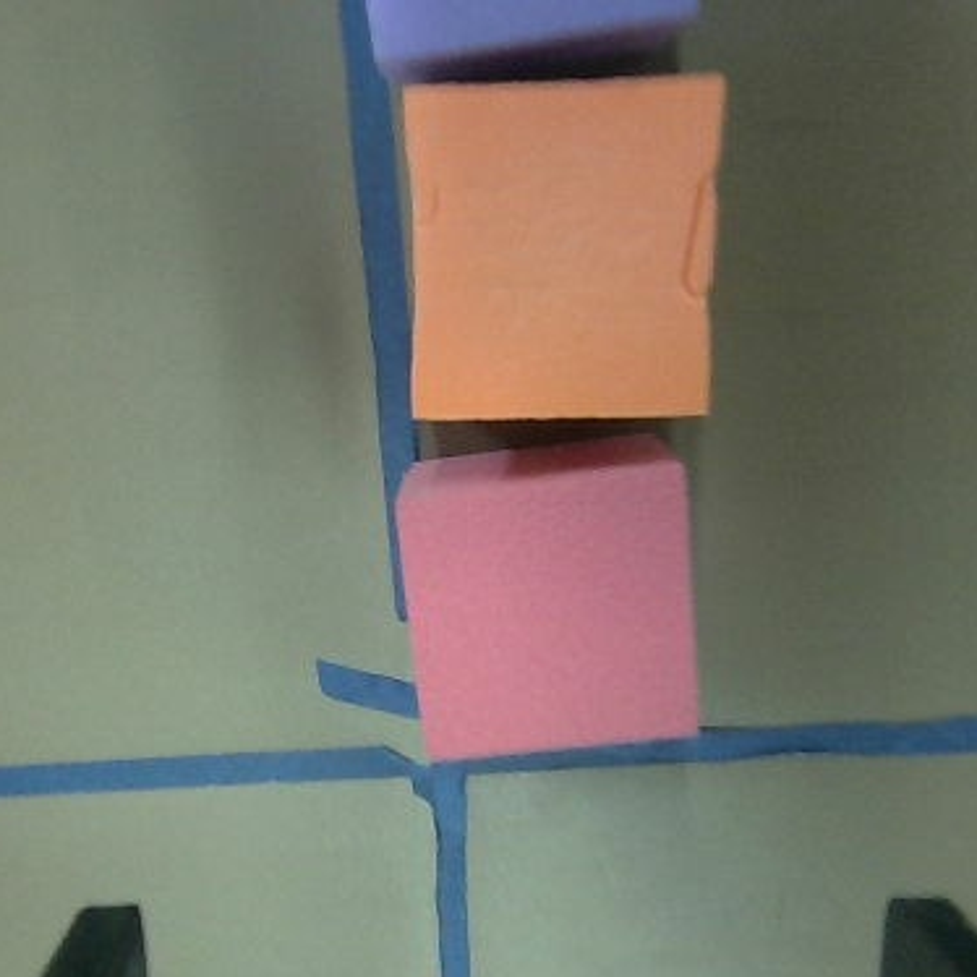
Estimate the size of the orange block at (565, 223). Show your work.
Real size ~ 6.2 cm
Endpoints: (564, 83), (568, 417)
Size in the image = sqrt((568 - 564)**2 + (417 - 83)**2) = 334 px
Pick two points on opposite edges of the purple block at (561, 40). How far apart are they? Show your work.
Real size ~ 5.6 cm
Endpoints: (374, 40), (664, 40)
Size in the image = 664 - 374 = 290 px
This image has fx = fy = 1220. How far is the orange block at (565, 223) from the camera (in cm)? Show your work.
Depth = focal length * real size / size in the image = 1220 * 6.2 / 334 = 22.6 cm
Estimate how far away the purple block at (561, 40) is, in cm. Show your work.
Depth = focal length * real size / size in the image = 1220 * 5.6 / 290 = 23.6 cm
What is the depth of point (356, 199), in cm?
29.0
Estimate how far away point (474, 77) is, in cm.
23.6
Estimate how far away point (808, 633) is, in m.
0.32
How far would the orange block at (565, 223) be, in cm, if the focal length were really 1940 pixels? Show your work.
Depth = focal length * real size / size in the image = 1940 * 6.2 / 334 = 36.0 cm
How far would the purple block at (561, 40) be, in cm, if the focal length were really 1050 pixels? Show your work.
Depth = focal length * real size / size in the image = 1050 * 5.6 / 290 = 20.3 cm
